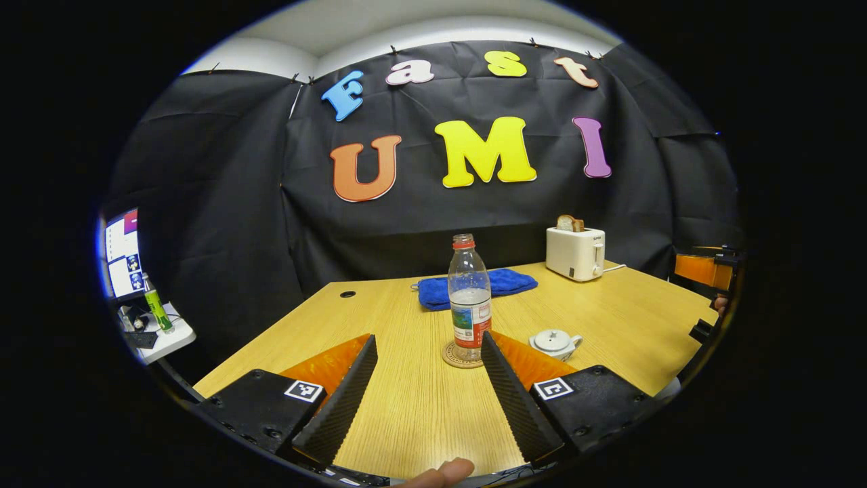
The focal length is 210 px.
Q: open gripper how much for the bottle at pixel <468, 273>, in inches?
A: 2.2 in
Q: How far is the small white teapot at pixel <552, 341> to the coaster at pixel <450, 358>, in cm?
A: 16.1 cm
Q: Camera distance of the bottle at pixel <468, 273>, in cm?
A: 27.2 cm
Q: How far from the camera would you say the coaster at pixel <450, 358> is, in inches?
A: 11.7 in
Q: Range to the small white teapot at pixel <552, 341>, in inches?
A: 8.5 in
